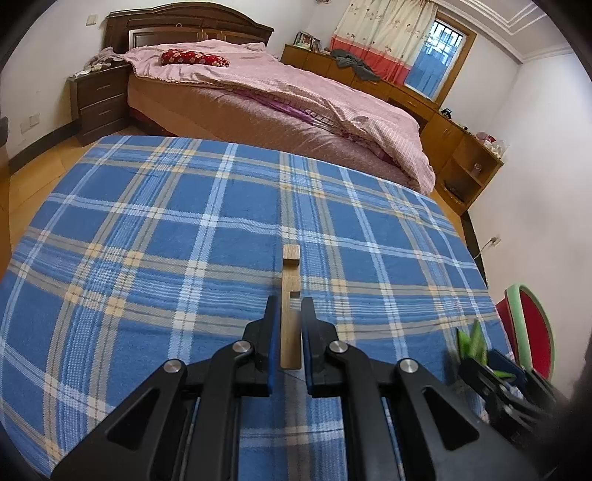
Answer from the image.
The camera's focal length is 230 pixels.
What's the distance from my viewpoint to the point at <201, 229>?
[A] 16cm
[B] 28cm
[A]
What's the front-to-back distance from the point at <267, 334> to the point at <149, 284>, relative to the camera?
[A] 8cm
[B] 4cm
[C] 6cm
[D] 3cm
[B]
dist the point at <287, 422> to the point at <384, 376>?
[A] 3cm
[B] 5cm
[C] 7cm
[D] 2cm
[C]
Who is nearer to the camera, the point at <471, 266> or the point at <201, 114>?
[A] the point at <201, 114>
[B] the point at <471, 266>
[B]
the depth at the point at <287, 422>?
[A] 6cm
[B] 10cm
[B]
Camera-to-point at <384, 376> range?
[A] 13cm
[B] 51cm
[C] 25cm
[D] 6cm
[D]
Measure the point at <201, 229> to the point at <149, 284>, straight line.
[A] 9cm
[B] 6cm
[B]
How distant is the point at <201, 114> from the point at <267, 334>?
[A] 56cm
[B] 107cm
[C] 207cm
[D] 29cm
[B]
